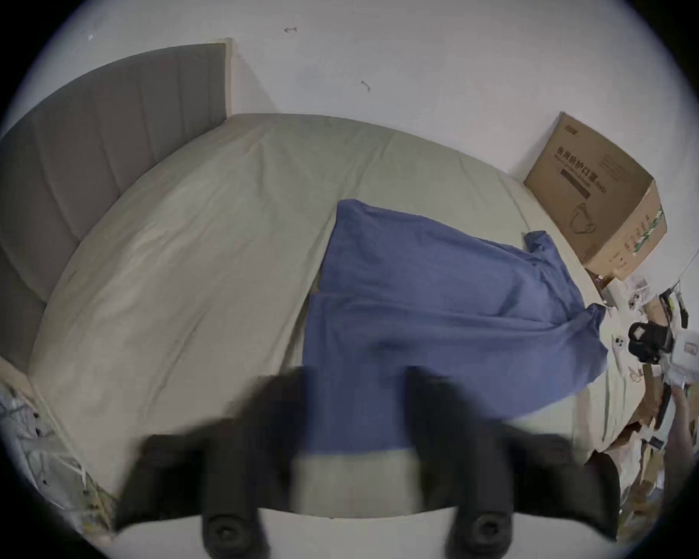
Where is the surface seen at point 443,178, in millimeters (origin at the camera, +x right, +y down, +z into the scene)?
(255, -277, 517)

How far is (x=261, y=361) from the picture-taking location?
18.8 centimetres

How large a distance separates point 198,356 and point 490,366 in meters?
0.336

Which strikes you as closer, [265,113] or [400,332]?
[400,332]

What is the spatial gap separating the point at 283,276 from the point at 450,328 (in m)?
0.213

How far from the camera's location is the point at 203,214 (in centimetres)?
29.2

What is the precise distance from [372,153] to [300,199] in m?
0.316

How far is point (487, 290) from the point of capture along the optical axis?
0.972 ft

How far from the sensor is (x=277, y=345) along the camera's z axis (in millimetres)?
201

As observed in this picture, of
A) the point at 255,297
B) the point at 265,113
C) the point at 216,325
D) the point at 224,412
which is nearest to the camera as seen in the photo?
the point at 224,412

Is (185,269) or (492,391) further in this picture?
(185,269)

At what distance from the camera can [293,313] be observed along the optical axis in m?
0.225

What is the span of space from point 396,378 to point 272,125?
2.654 ft

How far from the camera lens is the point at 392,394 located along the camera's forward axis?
0.190 m

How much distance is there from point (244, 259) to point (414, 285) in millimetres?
222

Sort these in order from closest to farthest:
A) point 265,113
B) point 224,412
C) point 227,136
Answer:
point 224,412, point 227,136, point 265,113

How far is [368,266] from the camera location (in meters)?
0.279

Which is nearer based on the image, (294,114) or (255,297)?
(255,297)

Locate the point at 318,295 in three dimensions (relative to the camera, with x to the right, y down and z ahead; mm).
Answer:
(-35, 18, 242)

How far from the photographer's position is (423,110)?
0.689 m

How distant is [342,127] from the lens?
652 mm

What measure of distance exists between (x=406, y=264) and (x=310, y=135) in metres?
0.520

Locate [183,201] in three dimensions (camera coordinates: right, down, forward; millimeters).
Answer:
(-306, -143, 306)
